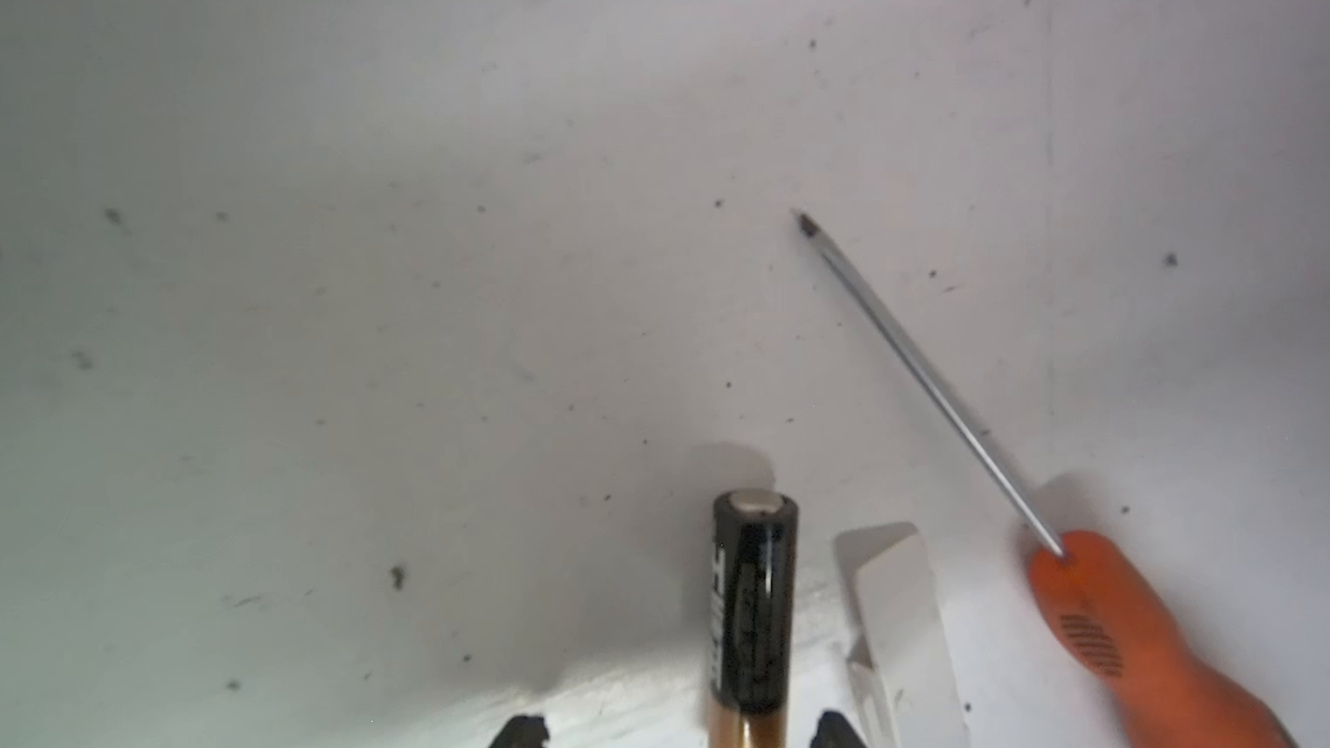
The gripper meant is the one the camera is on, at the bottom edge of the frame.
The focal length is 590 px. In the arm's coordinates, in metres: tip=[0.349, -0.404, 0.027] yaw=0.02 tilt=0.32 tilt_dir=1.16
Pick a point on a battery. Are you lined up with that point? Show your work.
Battery: at (757, 516)
Spot straight below the gripper: (669, 673)
Error right in the picture ≈ 0.013 m
Error up in the picture ≈ 0.035 m
Picture right, in the arm's axes = (cos(yaw), sin(yaw)) = (cos(0.02), sin(0.02)) = (1.000, 0.020)
Picture up, in the arm's axes = (-sin(yaw), cos(yaw)) = (-0.020, 1.000)
Move = error right × picture right + error up × picture up = 0.013 × (1.000, 0.020) + 0.035 × (-0.020, 1.000) = (0.012, 0.035) m
New position = tip + move = (0.349, -0.404) + (0.012, 0.035) = (0.361, -0.369) m
Length of the move = √(0.012² + 0.035²) = 0.037 m
Lined up (within 0.02 m)? 0.037 ≥ 0.02, so no
